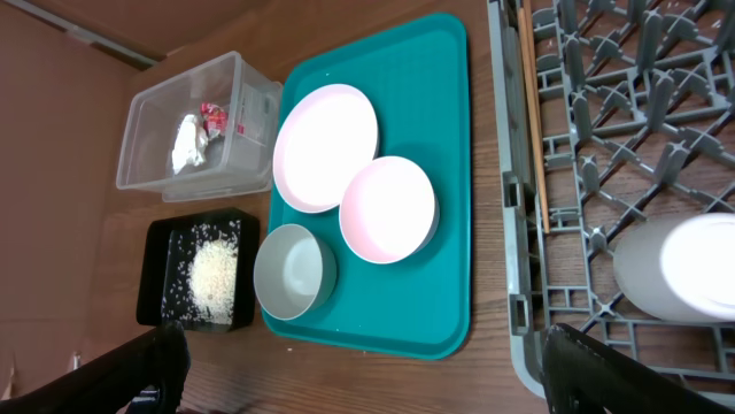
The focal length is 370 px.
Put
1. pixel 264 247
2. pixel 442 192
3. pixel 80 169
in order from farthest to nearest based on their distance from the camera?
pixel 80 169 → pixel 264 247 → pixel 442 192

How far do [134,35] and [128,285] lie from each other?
0.59 meters

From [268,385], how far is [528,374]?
0.37 meters

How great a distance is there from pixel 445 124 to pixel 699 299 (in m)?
0.30

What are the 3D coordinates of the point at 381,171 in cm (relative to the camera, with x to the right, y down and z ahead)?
(2.1, -3.9, 43.6)

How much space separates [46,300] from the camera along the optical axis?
817 millimetres

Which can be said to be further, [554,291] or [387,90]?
[387,90]

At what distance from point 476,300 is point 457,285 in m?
0.02

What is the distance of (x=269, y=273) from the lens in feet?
1.69

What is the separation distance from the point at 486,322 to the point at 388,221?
0.15m

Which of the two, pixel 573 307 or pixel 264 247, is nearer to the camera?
pixel 573 307

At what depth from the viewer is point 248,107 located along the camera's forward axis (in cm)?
54.3

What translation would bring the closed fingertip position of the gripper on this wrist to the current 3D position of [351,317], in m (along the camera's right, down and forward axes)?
(-0.015, 0.104, 0.366)

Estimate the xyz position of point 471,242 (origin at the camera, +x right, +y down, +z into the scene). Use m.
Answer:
(0.115, 0.039, 0.399)

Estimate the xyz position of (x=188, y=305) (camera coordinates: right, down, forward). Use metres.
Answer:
(-0.305, 0.174, 0.645)

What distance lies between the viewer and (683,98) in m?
0.32

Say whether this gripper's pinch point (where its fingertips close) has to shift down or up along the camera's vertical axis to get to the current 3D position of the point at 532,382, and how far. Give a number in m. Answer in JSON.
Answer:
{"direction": "down", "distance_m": 0.096}

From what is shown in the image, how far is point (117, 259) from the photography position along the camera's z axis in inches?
32.72

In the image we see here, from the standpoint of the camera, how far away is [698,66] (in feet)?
1.01

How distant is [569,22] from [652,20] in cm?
10.7

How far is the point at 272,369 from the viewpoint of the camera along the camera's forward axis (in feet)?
1.69

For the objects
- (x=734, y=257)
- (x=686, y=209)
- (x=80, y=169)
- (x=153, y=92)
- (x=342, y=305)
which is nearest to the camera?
(x=734, y=257)

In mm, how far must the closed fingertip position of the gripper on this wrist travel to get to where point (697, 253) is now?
210

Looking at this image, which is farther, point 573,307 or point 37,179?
point 37,179

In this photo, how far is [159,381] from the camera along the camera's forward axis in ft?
0.27

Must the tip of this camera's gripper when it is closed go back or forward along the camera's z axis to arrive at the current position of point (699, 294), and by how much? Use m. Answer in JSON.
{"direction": "forward", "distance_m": 0.102}

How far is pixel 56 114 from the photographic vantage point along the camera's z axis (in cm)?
88.1
